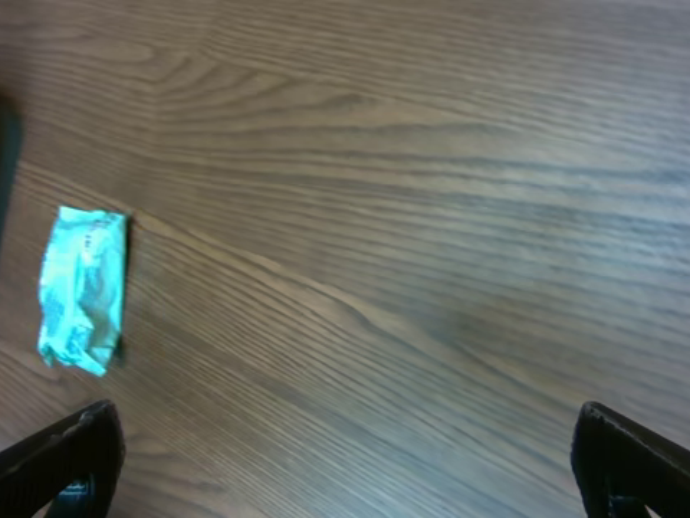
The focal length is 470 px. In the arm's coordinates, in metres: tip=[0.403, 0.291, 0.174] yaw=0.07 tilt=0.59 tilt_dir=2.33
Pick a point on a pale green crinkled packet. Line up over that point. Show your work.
Pale green crinkled packet: pixel (82, 275)
Going straight down, the gripper lands at: (470, 325)
Error right in the picture ≈ -0.279 m
Error up in the picture ≈ 0.023 m
Picture right, in the arm's axes = (cos(yaw), sin(yaw)) = (cos(0.07), sin(0.07)) = (0.998, 0.070)
Picture up, in the arm's axes = (-sin(yaw), cos(yaw)) = (-0.070, 0.998)
Move = error right * picture right + error up * picture up = -0.279 * (0.998, 0.070) + 0.023 * (-0.070, 0.998) = (-0.280, 0.003) m
Target = tip + move = (0.403, 0.291) + (-0.280, 0.003) = (0.123, 0.294) m
Length of the move = sqrt((-0.280)^2 + 0.003^2) = 0.280 m
Lined up before the move (within 0.02 m)? 0.280 >= 0.02, so no
